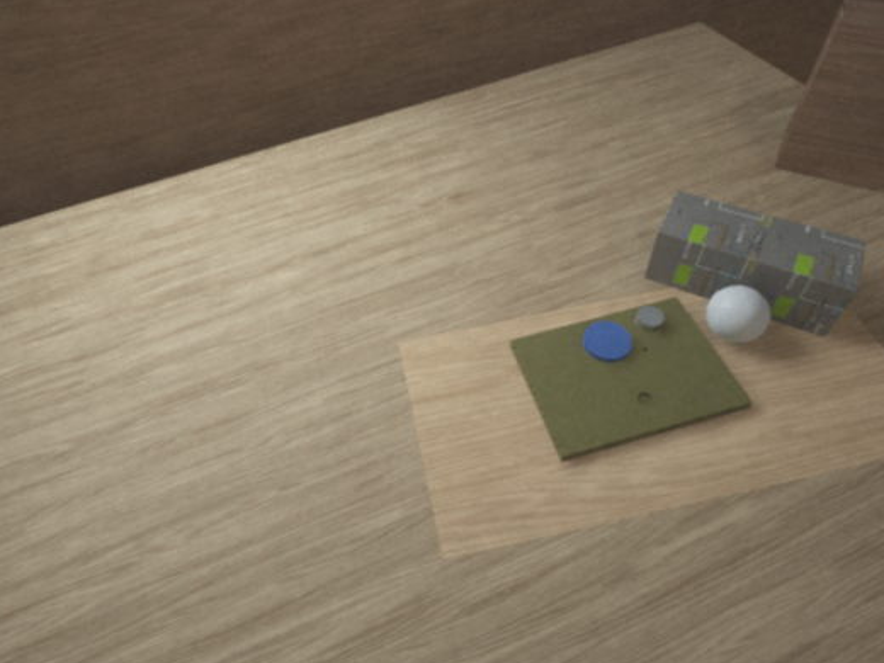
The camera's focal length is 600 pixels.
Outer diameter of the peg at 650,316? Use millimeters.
26
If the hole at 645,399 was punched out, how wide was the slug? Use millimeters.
15
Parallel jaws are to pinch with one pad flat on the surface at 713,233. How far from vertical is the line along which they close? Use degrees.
0
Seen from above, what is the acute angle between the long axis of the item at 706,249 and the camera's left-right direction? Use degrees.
29
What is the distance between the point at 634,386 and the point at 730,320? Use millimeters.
113
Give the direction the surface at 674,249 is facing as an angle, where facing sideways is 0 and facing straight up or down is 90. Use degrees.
0
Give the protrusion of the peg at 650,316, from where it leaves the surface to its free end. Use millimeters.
11
